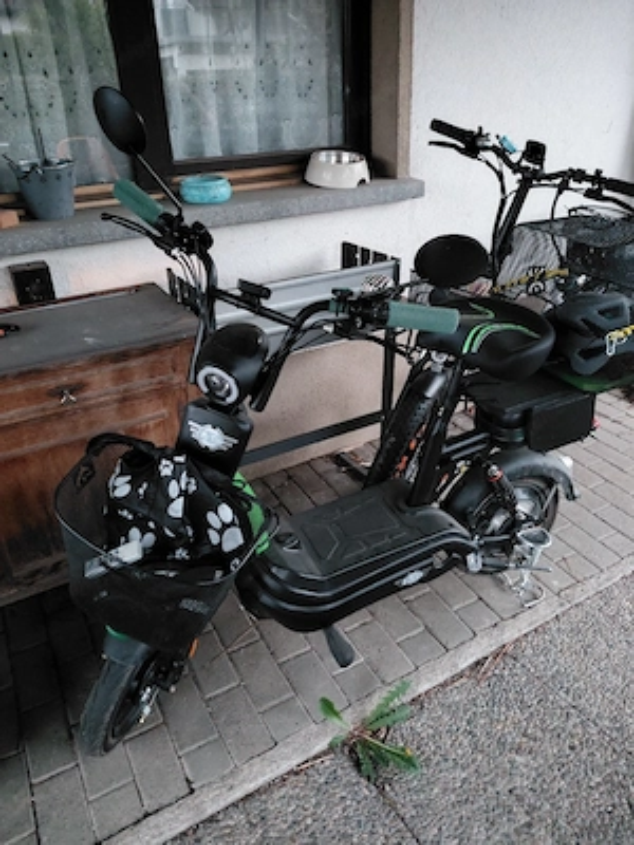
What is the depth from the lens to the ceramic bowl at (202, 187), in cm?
181.8
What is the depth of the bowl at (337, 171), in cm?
203.5
